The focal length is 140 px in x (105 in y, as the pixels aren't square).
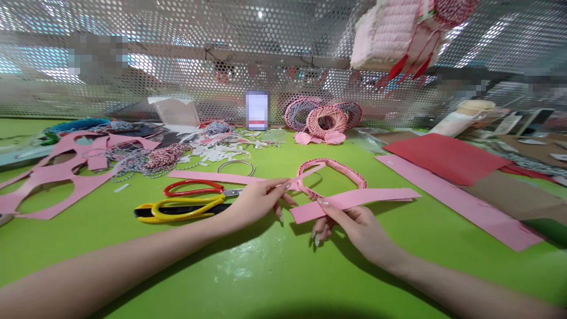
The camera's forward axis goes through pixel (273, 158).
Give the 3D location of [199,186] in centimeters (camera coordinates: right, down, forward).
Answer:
(-14.7, 7.5, 27.8)

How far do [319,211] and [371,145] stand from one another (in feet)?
1.355

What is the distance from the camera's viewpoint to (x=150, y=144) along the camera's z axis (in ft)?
1.291

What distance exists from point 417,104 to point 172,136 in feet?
3.486

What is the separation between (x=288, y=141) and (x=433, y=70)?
0.506 m

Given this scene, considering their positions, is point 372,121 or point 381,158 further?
point 372,121

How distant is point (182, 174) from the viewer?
31.3 centimetres

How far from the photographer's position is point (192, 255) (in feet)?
0.561

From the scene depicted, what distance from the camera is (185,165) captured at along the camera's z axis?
339 millimetres

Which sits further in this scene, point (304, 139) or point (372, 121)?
point (372, 121)

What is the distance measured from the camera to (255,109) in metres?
0.513

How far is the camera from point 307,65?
390 millimetres

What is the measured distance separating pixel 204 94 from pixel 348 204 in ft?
2.224

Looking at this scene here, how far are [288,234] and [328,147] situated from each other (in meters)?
0.356

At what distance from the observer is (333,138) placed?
47.0 cm

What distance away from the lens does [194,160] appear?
357mm

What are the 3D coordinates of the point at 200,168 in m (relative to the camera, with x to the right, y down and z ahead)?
(-0.175, 0.032, 0.333)

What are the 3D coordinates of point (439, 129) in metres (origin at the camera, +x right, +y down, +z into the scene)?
(0.647, -0.148, 0.546)

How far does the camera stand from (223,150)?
400 millimetres

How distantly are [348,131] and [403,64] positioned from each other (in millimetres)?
269
